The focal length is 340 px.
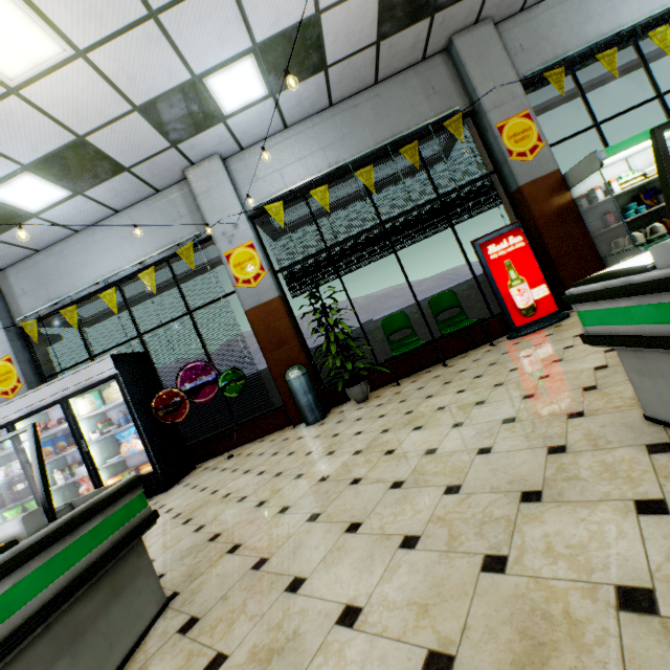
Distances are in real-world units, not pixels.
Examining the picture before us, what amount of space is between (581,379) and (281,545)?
2.59 metres

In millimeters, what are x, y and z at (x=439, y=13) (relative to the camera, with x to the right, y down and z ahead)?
(1573, -4861, 5059)

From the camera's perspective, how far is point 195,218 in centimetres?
628

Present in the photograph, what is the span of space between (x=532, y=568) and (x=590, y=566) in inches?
7.3

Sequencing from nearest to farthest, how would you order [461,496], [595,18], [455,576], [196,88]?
[455,576] → [461,496] → [196,88] → [595,18]

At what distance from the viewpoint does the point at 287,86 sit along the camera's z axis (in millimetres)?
5191

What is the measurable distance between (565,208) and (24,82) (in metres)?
7.43

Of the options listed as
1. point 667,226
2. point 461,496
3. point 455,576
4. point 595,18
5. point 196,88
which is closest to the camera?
point 455,576

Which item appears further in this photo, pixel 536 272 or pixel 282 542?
pixel 536 272

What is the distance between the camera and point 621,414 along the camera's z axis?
77.6 inches

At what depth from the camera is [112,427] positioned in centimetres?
536

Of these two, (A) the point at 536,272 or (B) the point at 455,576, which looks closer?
(B) the point at 455,576

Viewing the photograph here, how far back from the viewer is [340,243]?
234 inches

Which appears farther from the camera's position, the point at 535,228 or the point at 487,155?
the point at 487,155

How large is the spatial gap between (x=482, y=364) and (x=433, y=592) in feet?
12.0

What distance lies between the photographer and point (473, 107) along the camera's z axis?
5.82 metres

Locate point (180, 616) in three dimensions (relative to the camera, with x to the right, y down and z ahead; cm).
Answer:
(-86, 157, 187)

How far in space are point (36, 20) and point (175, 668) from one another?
5246mm

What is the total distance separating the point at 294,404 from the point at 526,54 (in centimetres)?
725

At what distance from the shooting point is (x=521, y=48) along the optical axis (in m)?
5.77

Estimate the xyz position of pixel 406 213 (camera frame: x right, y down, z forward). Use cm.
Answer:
(125, -212, 584)

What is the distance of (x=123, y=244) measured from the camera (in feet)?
21.0

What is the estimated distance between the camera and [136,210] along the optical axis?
6.38 metres
